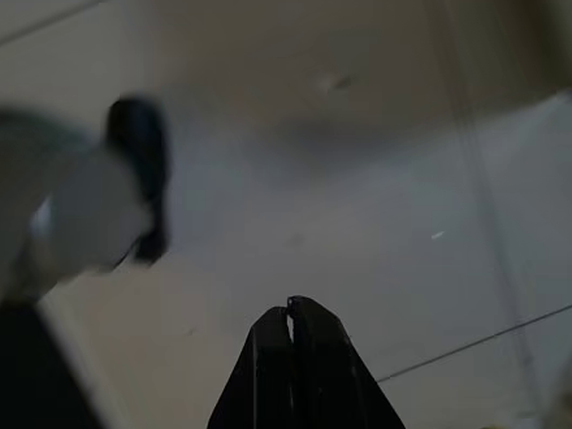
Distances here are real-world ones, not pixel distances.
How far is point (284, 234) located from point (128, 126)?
229mm

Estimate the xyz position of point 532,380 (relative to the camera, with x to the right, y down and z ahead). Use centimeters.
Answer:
(35.2, 23.8, 77.7)

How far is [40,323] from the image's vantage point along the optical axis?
0.654 meters

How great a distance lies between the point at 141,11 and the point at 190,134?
14.3cm

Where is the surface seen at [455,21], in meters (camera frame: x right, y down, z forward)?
(0.193, -0.222, 0.623)

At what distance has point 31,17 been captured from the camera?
54.2 centimetres

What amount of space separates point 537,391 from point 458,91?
45.4cm

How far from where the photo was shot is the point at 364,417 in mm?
75

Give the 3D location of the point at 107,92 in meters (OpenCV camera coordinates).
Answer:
(-0.200, -0.136, 0.575)

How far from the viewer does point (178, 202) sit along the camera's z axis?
63.1cm

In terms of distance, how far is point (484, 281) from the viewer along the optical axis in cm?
73.0

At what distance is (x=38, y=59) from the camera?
0.556 m

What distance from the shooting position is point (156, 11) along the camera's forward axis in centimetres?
56.7

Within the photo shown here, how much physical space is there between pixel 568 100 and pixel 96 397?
0.717 meters

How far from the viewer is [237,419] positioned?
0.074m

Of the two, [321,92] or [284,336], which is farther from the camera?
[321,92]

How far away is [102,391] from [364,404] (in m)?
0.693

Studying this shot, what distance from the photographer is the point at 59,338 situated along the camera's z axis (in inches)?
25.95

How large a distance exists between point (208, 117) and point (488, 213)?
0.381 m

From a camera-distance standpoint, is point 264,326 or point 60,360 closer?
point 264,326
